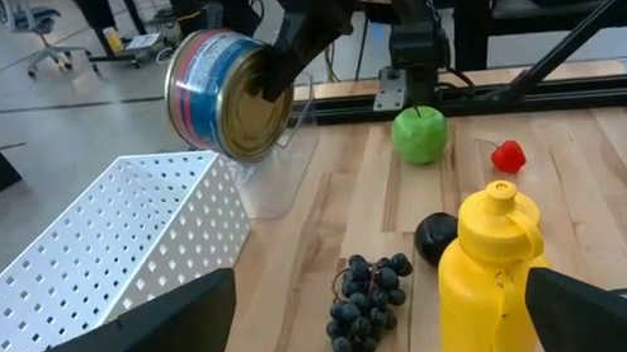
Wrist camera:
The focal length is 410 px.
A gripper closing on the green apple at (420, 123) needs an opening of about 76 mm.
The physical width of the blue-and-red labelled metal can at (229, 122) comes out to 84 mm.
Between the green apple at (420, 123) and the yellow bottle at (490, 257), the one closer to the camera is the yellow bottle.
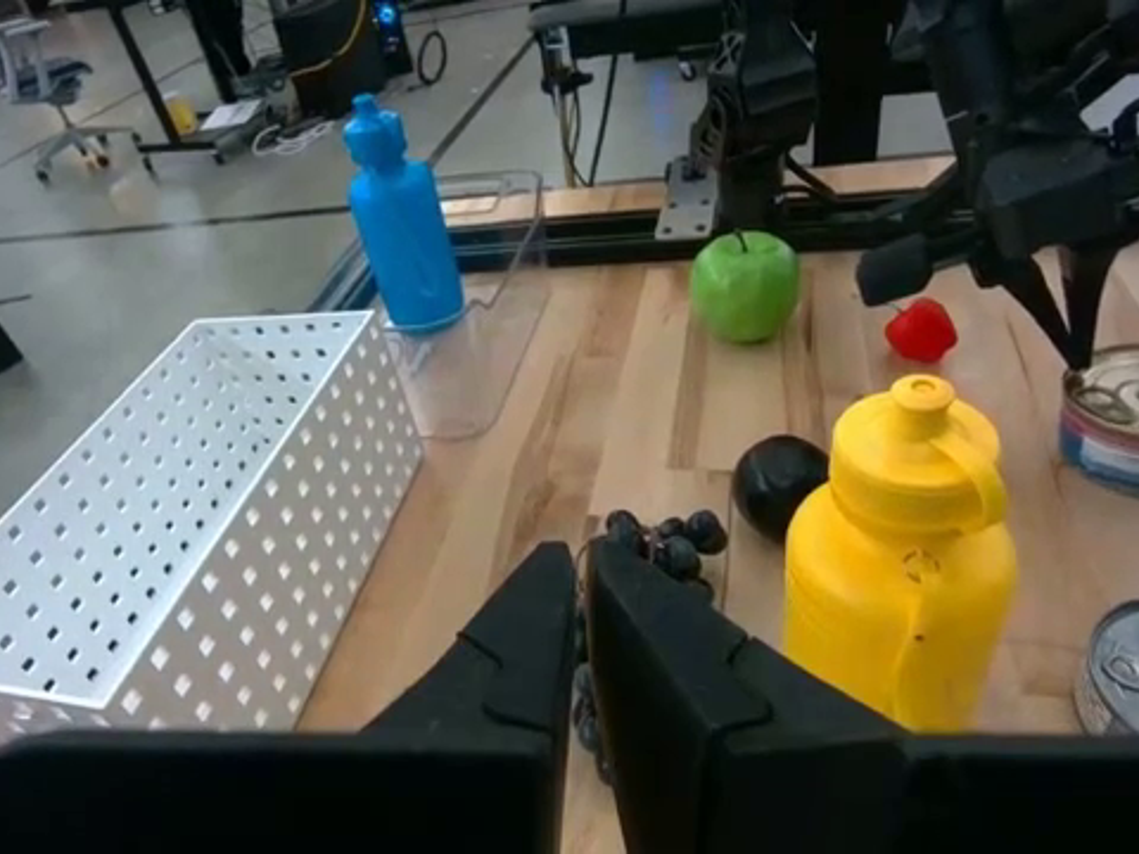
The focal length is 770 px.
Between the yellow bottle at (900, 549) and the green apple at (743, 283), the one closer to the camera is the yellow bottle.
